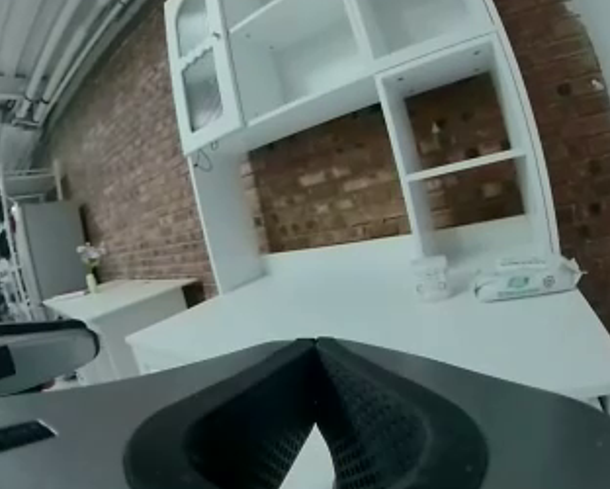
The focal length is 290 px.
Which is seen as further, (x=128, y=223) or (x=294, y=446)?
(x=128, y=223)

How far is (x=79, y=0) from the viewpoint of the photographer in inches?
44.53

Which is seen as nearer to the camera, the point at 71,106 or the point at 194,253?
the point at 194,253

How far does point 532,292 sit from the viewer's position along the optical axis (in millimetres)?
417

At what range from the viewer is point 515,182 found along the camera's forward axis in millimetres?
723

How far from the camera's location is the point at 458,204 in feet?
2.706

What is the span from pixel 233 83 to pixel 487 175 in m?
0.805

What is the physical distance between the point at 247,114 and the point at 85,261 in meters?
1.502

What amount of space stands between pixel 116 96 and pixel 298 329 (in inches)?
80.12

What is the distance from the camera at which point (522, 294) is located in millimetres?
428

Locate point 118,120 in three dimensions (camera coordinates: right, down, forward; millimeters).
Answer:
(-1280, -791, 1708)

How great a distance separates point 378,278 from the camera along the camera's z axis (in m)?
0.792

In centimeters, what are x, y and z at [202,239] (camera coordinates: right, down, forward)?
(-52.1, -1.7, 147.5)

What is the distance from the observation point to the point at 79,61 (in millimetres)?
1643

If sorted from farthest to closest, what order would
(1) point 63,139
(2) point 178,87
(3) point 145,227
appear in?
(1) point 63,139 > (3) point 145,227 > (2) point 178,87

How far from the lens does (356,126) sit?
0.927 meters

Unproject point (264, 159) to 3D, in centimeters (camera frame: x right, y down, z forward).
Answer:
(-16.6, -34.1, 115.7)

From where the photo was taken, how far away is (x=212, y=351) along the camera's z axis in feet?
1.940

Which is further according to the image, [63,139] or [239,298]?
[63,139]

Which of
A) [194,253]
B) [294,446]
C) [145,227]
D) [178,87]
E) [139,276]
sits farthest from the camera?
[139,276]

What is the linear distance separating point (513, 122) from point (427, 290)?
418 mm

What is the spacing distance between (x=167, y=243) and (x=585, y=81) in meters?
1.987

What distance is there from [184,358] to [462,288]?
1.922 feet
